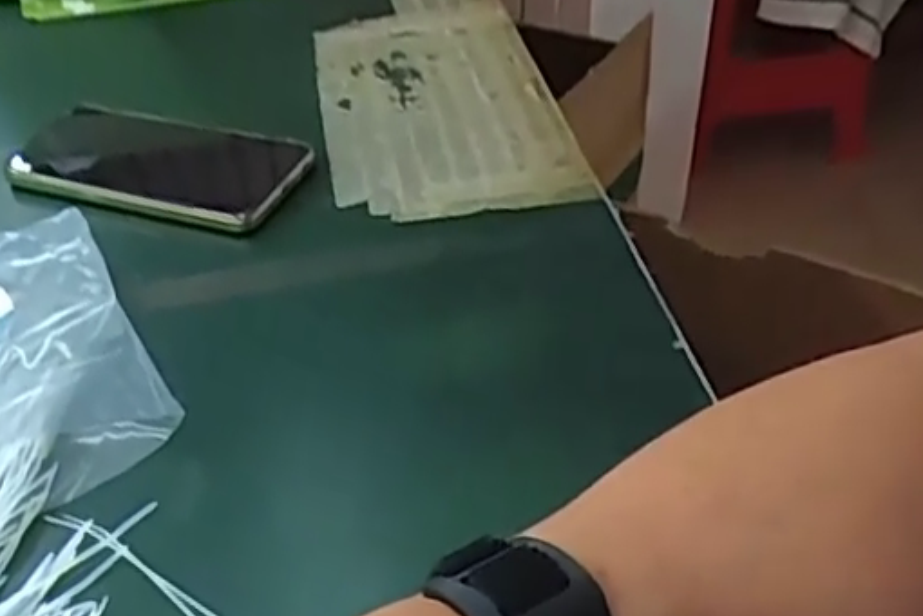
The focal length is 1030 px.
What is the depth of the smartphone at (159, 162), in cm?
56.0
